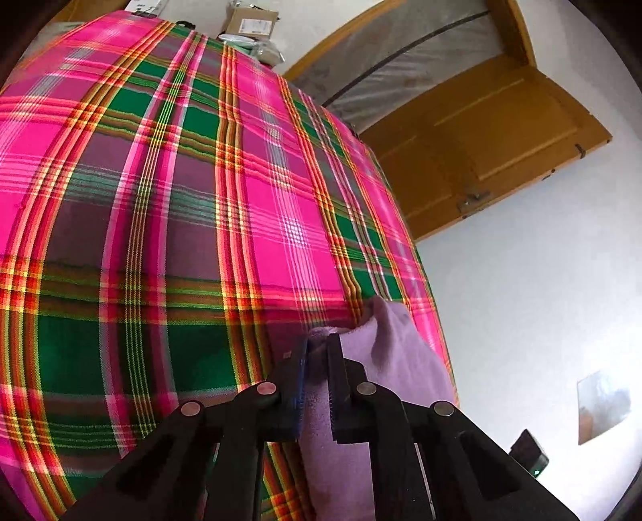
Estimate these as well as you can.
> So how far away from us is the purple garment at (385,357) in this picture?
Around 187 mm
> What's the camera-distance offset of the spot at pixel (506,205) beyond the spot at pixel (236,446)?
Around 1020 mm
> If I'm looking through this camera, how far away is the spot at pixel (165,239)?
Around 129 mm
